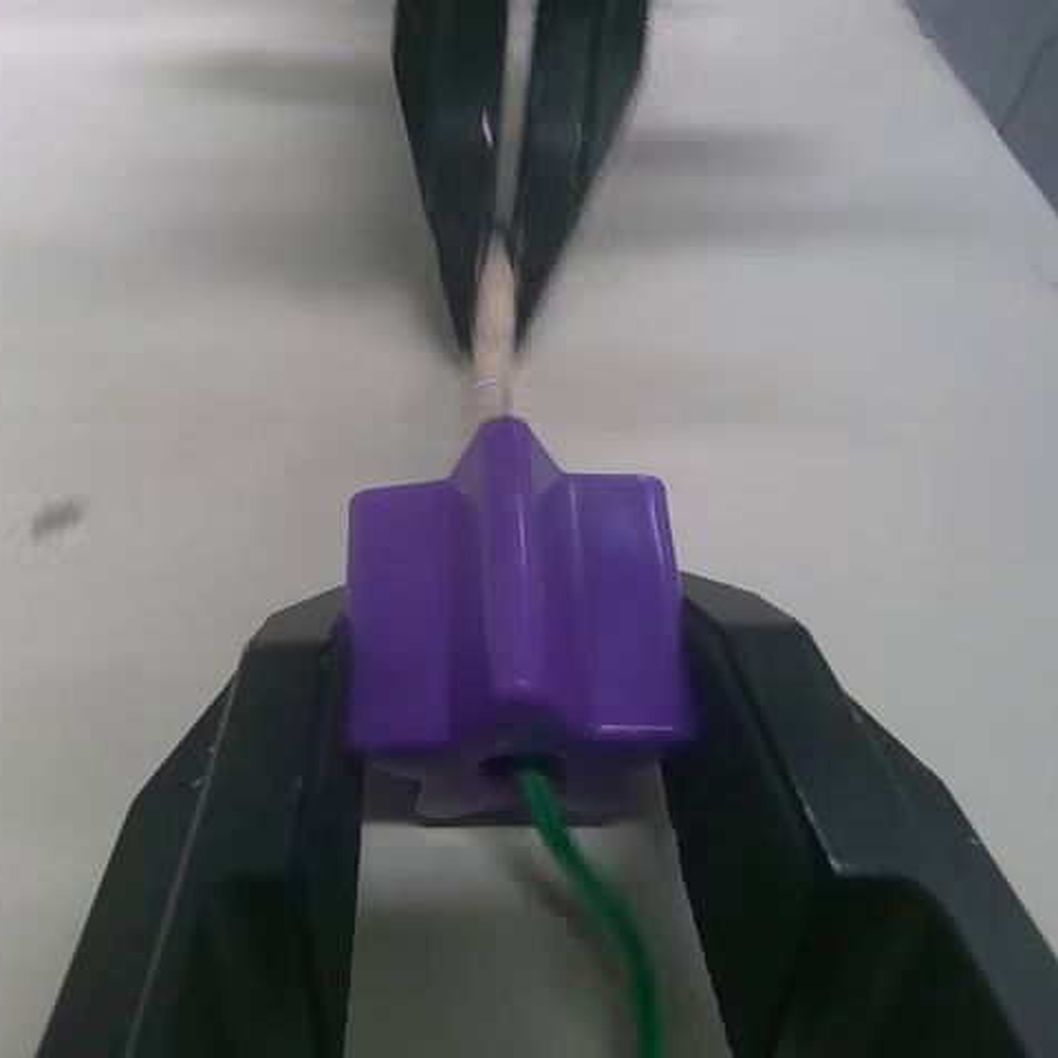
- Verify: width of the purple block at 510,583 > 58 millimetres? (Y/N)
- N
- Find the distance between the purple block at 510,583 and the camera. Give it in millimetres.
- approximately 74 millimetres
